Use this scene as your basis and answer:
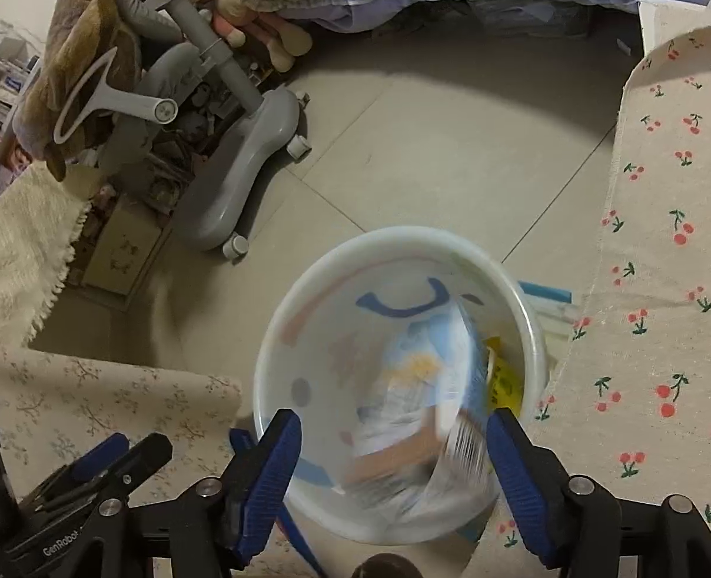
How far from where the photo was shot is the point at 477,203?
22.28 inches

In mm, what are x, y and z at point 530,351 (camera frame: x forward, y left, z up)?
(155, -82, -28)

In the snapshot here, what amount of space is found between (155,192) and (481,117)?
4.430ft

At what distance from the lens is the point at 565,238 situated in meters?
0.454

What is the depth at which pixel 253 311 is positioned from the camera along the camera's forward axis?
2.685 feet

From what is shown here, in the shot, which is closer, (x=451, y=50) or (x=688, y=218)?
(x=688, y=218)

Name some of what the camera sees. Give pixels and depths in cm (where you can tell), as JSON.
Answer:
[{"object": "bin", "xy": [298, 309], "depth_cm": 25.3}, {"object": "yellow scrap", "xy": [504, 379], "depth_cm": 22.6}, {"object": "carton", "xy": [428, 379]}]

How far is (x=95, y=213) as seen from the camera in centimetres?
118.7

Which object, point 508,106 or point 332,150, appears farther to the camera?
point 332,150

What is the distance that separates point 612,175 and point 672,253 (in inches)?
2.25

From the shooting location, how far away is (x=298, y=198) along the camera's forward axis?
0.882 m

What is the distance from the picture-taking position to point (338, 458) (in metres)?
0.252

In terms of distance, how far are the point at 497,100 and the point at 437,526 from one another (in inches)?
29.00

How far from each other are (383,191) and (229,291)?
477mm

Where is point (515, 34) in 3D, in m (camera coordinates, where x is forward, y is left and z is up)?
(0.669, -0.366, 0.644)

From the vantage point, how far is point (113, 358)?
1.211m

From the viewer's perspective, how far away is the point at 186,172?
4.534ft

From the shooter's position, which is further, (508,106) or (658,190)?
(508,106)
